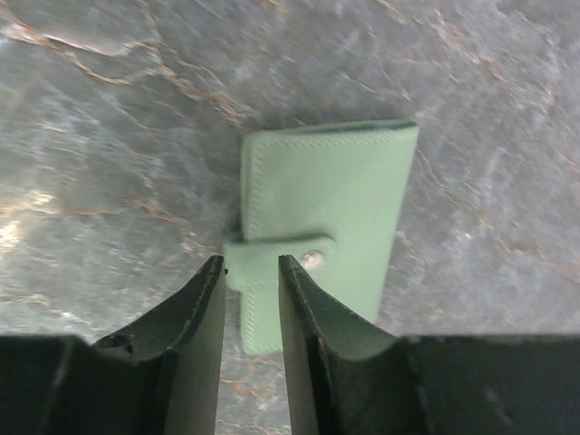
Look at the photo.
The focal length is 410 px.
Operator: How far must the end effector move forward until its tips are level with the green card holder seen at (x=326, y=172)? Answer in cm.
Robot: Looks like 3.2 cm.
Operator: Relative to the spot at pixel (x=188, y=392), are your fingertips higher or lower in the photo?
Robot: The fingertips are higher in the photo.
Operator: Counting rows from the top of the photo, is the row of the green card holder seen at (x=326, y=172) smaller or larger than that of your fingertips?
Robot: The row number is smaller for the green card holder seen at (x=326, y=172).
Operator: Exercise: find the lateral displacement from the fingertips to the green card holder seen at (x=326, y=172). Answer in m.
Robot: Just about 0.028 m to the right.
